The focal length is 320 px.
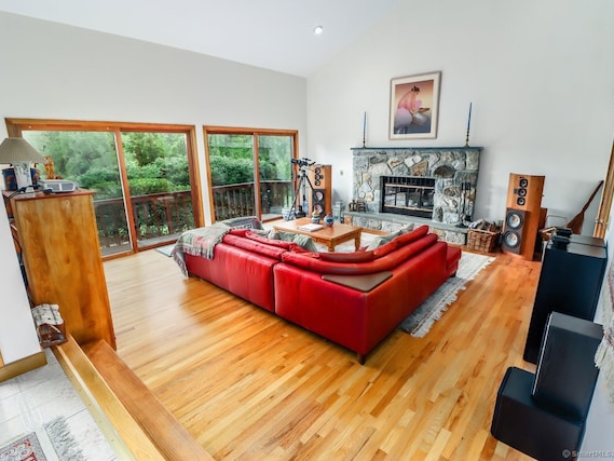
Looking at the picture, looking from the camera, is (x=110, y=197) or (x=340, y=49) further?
(x=340, y=49)

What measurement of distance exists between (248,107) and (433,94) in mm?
3352

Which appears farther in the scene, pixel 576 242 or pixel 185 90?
pixel 185 90

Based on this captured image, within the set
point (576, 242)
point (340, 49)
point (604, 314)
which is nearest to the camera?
point (604, 314)

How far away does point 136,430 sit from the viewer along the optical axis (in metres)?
1.33

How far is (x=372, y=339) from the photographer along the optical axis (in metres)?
2.38

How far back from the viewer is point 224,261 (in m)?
3.33

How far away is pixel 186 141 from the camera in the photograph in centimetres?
552

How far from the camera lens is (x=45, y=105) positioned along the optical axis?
4007mm

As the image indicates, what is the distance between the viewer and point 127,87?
4633 mm

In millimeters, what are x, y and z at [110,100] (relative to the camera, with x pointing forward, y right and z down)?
(4504, -2708, -1789)

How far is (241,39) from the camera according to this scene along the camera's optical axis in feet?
16.9

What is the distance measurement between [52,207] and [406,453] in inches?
92.2

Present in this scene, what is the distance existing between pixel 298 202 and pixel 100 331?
18.5ft

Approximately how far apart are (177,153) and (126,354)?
3.75 m

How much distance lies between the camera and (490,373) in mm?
2268

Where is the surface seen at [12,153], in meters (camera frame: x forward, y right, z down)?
(2.54, -2.27, -0.59)

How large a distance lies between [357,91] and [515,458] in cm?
616

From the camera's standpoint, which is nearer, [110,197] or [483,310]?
[483,310]

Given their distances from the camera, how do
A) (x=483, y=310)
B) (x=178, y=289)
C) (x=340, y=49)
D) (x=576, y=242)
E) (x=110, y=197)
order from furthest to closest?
(x=340, y=49) > (x=110, y=197) > (x=178, y=289) > (x=483, y=310) > (x=576, y=242)

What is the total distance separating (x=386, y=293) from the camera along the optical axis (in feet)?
7.87

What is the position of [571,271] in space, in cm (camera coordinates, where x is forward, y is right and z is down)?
(206, 173, 27)

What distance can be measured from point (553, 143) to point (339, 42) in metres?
4.02
